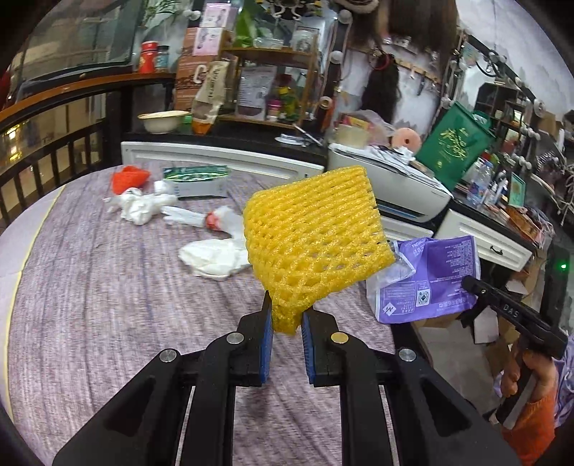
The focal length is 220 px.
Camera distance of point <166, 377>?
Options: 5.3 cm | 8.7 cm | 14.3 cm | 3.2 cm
5.3 cm
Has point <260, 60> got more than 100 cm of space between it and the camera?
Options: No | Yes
No
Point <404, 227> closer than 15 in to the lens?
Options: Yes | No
No
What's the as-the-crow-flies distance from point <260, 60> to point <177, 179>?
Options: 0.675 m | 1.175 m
0.675 m
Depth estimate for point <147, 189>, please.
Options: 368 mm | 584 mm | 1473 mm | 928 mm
368 mm
